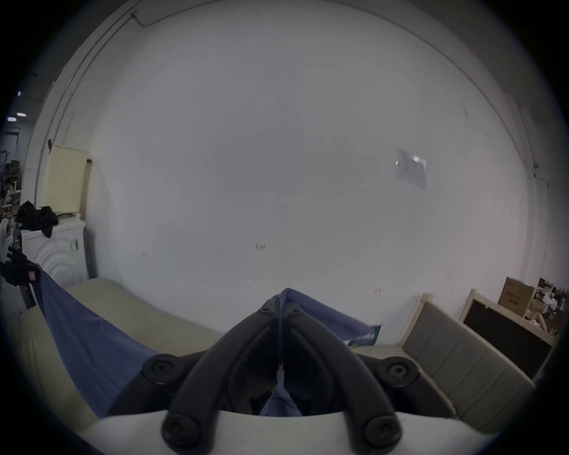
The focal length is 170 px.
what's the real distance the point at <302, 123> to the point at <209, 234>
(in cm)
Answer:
Approximately 63 centimetres.
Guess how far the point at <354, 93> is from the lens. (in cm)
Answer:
Approximately 62 centimetres.
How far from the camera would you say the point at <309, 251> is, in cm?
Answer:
Approximately 69 centimetres.
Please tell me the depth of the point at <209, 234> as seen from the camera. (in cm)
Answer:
Approximately 68 centimetres.
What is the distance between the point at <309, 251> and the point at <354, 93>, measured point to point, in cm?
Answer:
Approximately 81 centimetres.
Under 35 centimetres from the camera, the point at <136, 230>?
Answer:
Nope.
